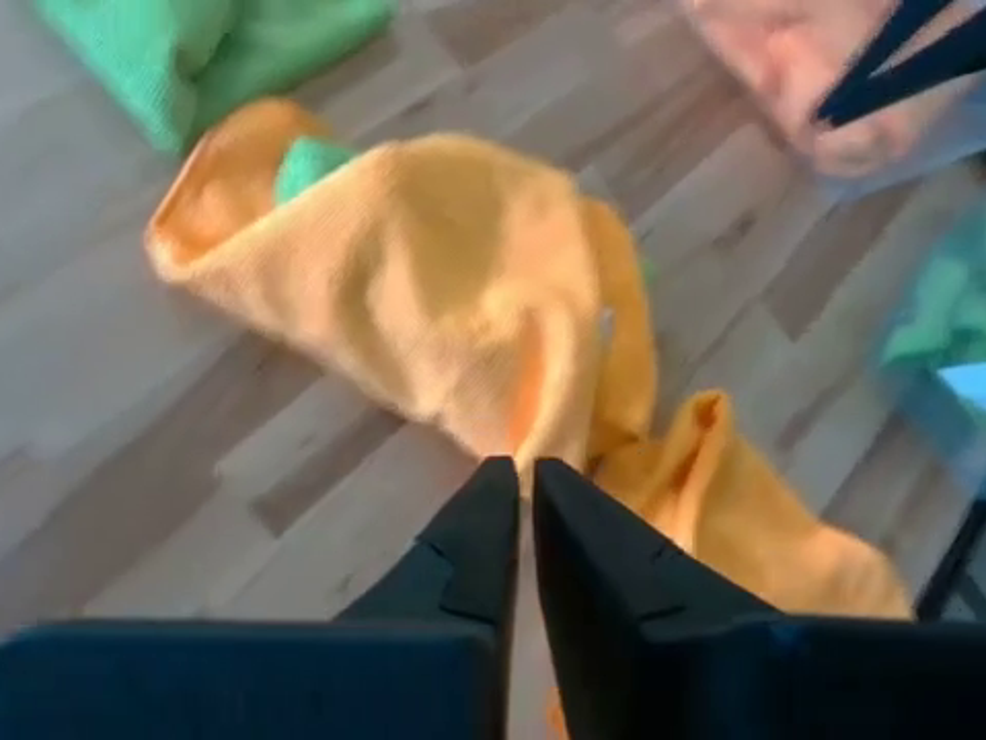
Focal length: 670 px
TCP advance needed to reach the orange microfiber towel seen at x=438, y=268:
20 cm.
left or right from the gripper to the cloth seen at x=187, y=58:
Left.
tool-frame up/down offset to the cloth seen at x=187, y=58:
Up by 9 cm.
the cloth seen at x=187, y=58 distance along gripper axis:
23 cm.
lateral correction for the orange microfiber towel seen at x=438, y=268:
Left.
